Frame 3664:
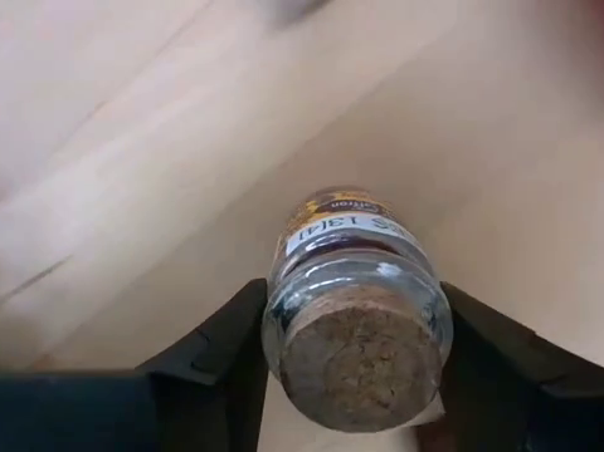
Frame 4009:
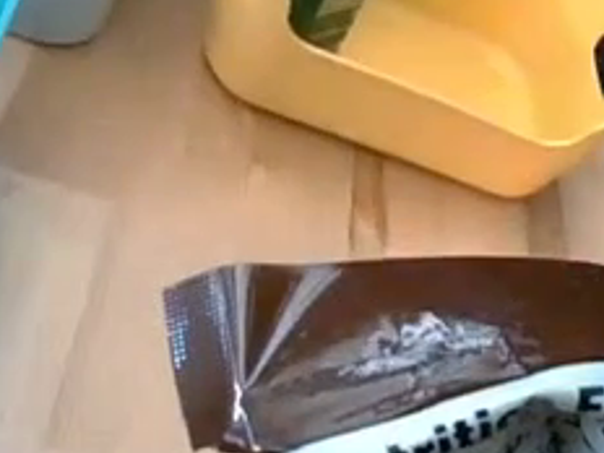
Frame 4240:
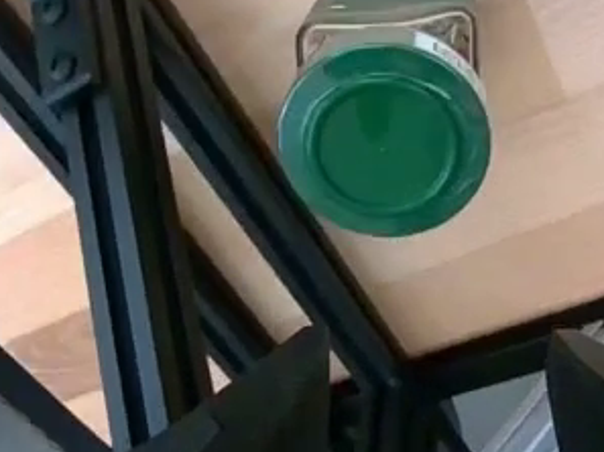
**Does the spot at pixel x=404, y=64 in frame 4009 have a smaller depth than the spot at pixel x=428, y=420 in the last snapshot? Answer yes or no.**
No.

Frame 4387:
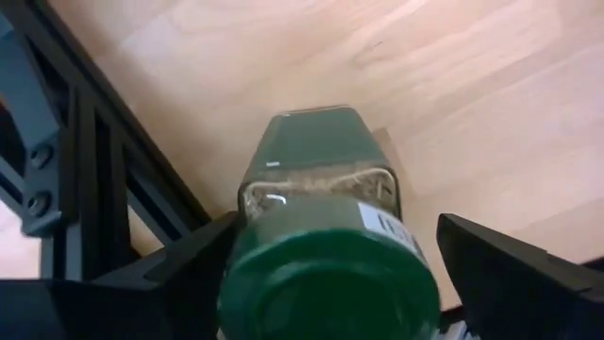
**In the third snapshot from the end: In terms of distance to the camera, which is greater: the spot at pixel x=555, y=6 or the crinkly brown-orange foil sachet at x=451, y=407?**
spot at pixel x=555, y=6

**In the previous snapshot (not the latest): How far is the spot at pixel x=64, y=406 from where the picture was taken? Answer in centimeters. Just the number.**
39.3

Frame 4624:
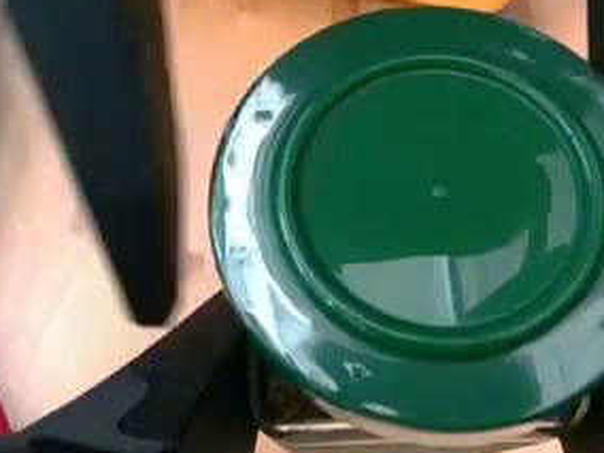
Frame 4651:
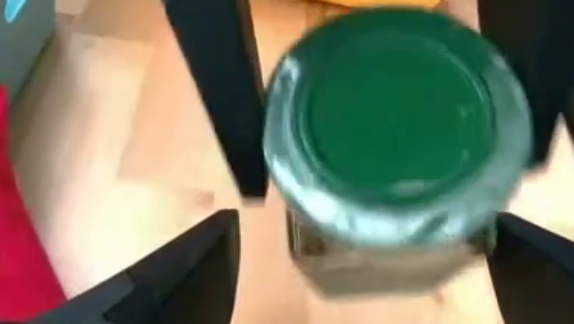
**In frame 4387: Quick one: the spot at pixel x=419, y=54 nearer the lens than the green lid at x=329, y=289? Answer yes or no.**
No.

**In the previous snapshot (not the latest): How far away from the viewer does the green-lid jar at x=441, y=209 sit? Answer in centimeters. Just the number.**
6.5

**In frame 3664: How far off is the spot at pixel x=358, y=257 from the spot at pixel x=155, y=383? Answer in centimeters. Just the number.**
4.9

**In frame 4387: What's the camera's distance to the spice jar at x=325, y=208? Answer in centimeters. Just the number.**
5.9

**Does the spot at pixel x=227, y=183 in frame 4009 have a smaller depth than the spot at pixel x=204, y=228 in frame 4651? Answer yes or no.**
No.

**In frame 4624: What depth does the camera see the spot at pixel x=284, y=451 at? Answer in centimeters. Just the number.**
21.3

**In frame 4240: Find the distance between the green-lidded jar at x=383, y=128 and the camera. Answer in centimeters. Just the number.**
13.2

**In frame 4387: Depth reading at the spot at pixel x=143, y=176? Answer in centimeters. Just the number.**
14.4

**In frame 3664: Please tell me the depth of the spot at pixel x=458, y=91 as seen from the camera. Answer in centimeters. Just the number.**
12.5

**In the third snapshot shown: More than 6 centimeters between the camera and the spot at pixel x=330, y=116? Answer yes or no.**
Yes.

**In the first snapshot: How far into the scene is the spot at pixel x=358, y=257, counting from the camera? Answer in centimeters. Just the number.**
8.0

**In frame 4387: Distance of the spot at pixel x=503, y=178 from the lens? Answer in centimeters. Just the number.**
16.8

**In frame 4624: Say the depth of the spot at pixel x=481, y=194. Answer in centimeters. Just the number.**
6.5

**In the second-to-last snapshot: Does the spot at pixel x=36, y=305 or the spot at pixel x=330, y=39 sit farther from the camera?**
spot at pixel x=36, y=305

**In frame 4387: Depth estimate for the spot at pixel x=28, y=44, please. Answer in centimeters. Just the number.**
11.5

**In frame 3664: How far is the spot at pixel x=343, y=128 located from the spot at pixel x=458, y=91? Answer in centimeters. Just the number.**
3.7

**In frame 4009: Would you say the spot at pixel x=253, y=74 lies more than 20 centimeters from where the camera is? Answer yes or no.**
Yes.

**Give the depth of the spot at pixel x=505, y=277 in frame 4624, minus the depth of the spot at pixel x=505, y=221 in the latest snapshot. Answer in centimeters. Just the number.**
-3.4

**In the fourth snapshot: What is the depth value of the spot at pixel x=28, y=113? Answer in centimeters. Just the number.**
11.1

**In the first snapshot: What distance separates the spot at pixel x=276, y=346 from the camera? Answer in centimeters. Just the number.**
8.1

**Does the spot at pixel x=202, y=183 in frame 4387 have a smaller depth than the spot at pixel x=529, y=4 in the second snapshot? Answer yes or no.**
Yes.

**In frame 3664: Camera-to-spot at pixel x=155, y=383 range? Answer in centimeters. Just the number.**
4.0

